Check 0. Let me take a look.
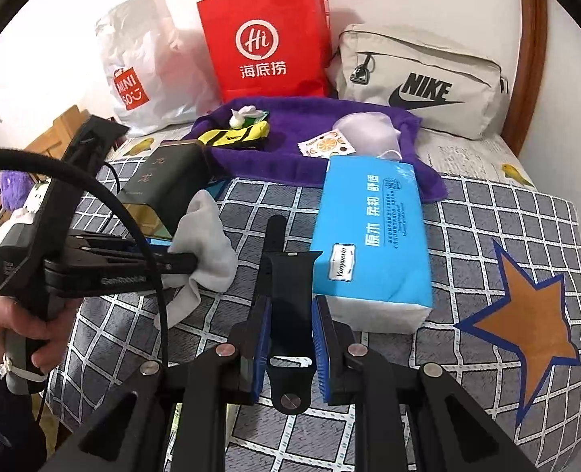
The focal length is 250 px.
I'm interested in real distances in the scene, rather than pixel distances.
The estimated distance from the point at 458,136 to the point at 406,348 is forty-two centimetres.
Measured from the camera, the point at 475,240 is twenty-two centimetres away.
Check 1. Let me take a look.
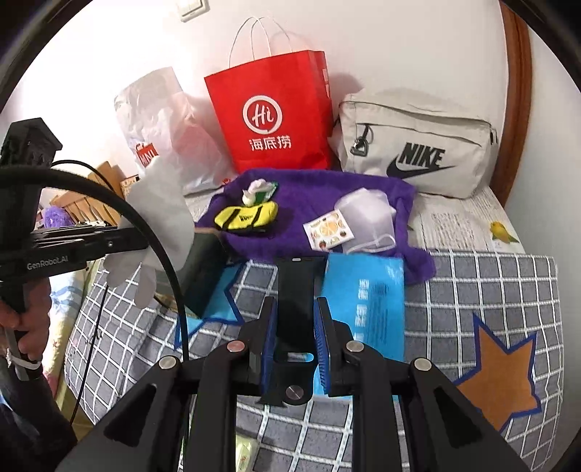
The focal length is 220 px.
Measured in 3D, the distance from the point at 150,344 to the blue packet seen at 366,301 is thirty centimetres.
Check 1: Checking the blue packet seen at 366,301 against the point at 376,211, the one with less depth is the blue packet seen at 366,301.
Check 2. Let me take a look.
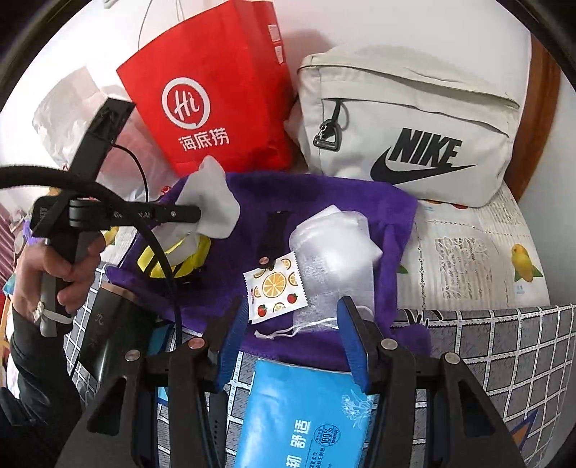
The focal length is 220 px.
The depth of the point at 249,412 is twelve centimetres.
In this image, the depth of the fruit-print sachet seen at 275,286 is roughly twenty-one centimetres.
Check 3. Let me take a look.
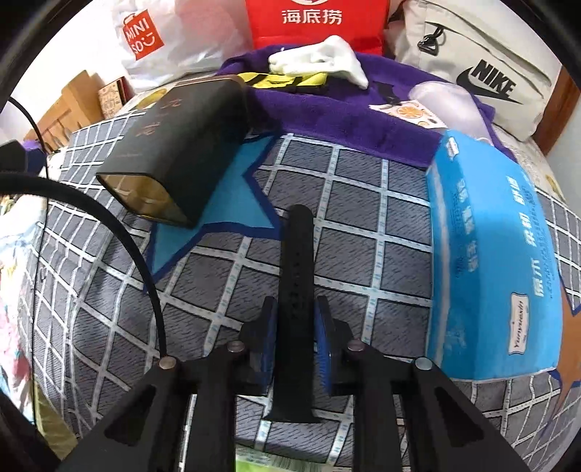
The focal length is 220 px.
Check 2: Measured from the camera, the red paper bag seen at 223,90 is twenty-one centimetres away.
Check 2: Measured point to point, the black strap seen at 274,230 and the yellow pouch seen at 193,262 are ten centimetres apart.
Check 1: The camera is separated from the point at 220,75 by thirty-three centimetres.
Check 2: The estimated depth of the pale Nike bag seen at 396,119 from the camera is twenty centimetres.
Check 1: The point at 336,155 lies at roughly forty-six centimetres from the camera.
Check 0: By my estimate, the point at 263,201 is twenty-nine centimetres from the camera.
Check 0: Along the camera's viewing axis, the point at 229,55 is thirty-eight centimetres out.
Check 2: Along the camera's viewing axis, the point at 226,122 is twenty-five centimetres out.
